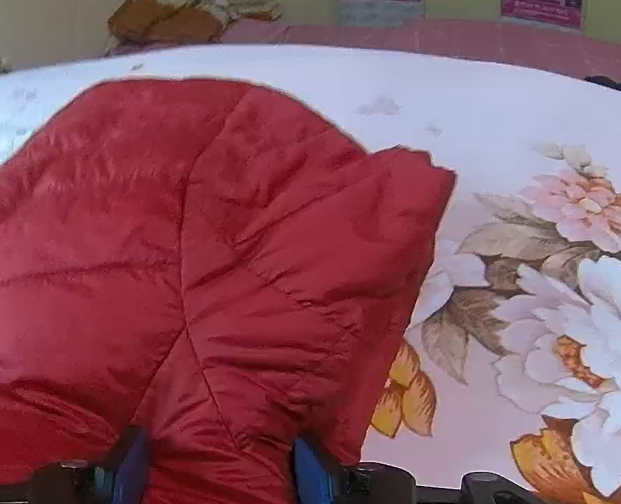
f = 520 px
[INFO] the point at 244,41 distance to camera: 1641 millimeters
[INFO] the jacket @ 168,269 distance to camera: 159 millimeters
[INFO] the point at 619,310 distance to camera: 232 millimeters
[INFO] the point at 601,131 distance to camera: 403 millimeters
